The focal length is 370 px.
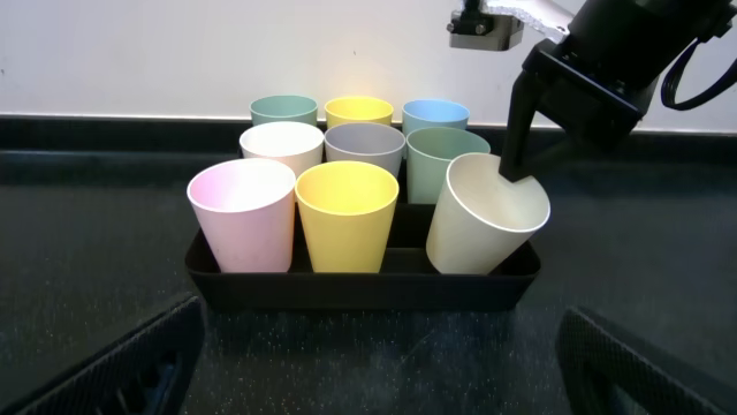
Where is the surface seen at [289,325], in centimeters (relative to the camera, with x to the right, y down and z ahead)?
(-5.2, 8.6, 27.4)

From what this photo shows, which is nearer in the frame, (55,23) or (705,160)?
(55,23)

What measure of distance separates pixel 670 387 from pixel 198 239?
0.921 ft

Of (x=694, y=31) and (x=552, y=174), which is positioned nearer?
(x=694, y=31)

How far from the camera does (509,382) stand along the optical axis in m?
0.24

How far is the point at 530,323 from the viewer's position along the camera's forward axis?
0.28 m

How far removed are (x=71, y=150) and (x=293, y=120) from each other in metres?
0.32

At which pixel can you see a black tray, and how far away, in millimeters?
(344, 286), 266 millimeters

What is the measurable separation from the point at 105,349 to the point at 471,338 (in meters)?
0.24

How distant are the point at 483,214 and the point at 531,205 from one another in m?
0.04

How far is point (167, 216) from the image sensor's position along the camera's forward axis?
38.4cm

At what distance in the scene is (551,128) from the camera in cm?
48.1

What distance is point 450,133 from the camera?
1.181 ft

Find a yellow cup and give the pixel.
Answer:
(344,213)

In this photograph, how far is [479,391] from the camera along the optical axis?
235 mm

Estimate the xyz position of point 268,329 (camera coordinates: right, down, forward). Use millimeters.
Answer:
(-66, 87, 270)

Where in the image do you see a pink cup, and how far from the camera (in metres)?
(241, 213), 0.239 metres

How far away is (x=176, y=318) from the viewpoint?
0.09 m

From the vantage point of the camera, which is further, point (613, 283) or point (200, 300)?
point (613, 283)

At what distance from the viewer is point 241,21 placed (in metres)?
0.42

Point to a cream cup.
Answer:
[489,213]
